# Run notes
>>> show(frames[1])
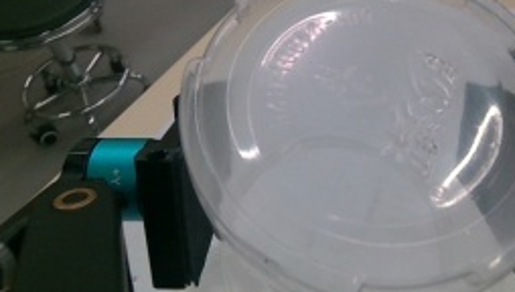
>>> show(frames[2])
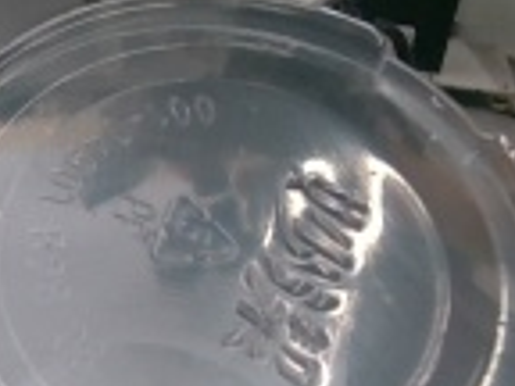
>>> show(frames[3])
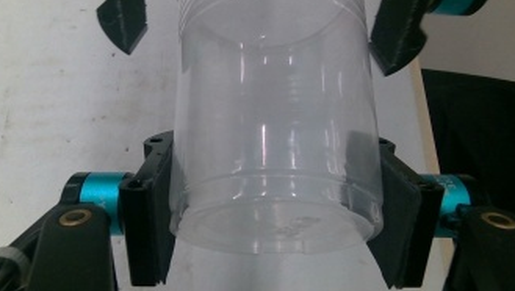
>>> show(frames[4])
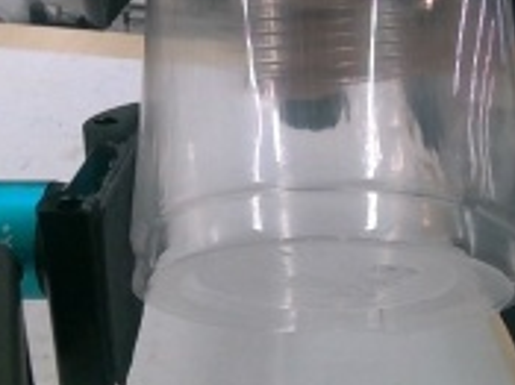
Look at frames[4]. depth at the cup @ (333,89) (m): 0.08
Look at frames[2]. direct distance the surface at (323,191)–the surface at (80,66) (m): 0.03
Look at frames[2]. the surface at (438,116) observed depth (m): 0.10
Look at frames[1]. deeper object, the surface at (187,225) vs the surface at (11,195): surface at (11,195)
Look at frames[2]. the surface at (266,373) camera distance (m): 0.08
